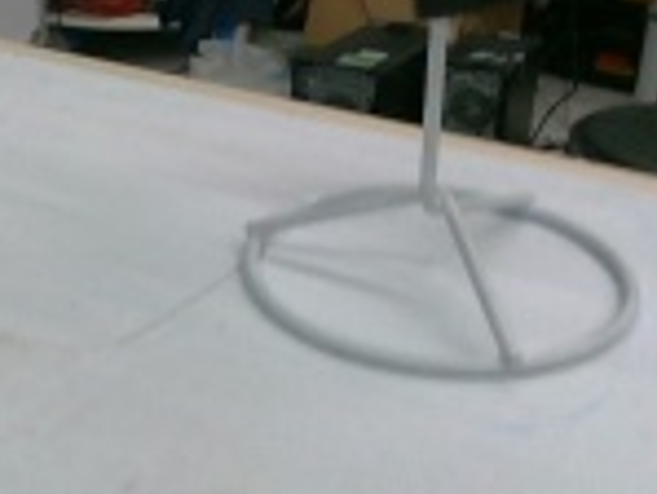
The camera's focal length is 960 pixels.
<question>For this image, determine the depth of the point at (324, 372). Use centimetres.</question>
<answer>28.5 cm</answer>
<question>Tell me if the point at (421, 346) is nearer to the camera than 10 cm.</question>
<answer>Nope</answer>
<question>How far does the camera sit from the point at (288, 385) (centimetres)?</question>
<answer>27.8 cm</answer>
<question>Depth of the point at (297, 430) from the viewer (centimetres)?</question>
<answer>26.0 cm</answer>
